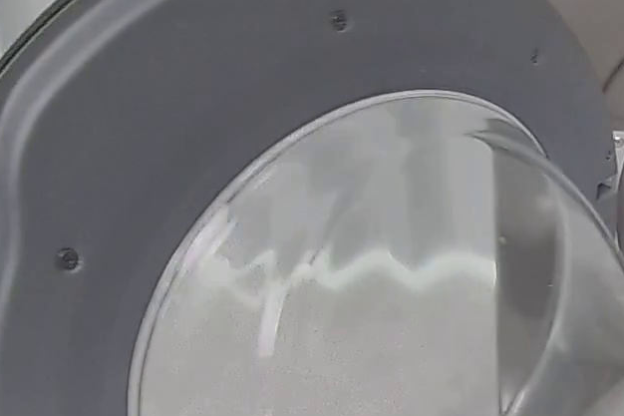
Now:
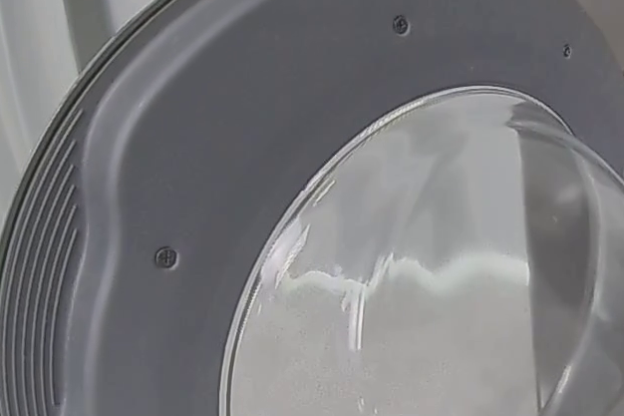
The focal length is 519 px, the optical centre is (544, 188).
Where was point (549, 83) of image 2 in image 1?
[512, 90]
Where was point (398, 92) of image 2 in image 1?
[334, 92]
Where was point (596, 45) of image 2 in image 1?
[571, 51]
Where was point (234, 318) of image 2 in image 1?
[144, 323]
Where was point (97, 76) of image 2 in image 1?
[11, 63]
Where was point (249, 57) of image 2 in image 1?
[164, 49]
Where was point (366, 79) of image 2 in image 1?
[297, 77]
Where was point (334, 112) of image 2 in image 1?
[259, 111]
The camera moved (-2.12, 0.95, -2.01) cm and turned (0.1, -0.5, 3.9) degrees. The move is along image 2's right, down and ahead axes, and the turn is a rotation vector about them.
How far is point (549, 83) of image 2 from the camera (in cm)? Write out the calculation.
Match in image 1: (512, 90)
Lens distortion: small
Corrected for the turn = (512, 90) rotated by (-0.1, 0.5, -3.9) degrees = (510, 93)
Disparity in x = 510 - 549 = -39 px
Pixels from centre = 510 - 544 = -34 px
Depth = (focal length × move right - pixels from centre × move ahead) / disparity = (519 × (-2.12) - (-34) × (-2.01)) / (-39) = (-1100.28 - 68.34) / (-39) = -1168.62 / (-39) = 30.0 cm
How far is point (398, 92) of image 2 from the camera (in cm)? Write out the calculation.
Match in image 1: (334, 92)
Lens distortion: too large to triangulate
Estimated depth ≈ 21.9 cm
